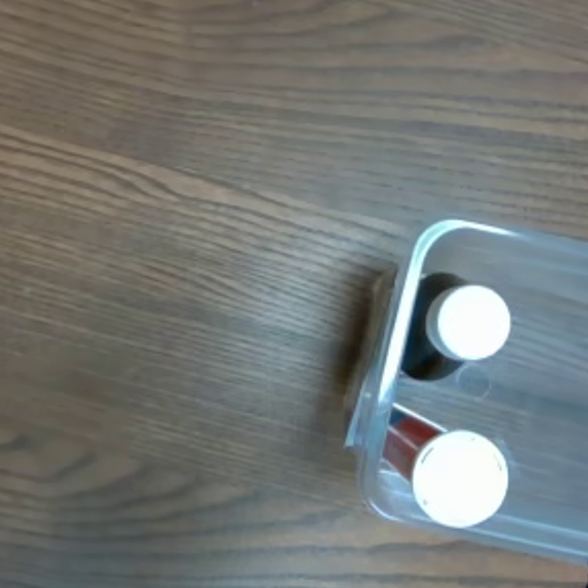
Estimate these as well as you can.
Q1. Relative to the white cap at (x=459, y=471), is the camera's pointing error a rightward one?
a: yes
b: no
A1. b

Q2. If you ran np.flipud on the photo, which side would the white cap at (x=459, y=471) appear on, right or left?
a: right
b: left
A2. a

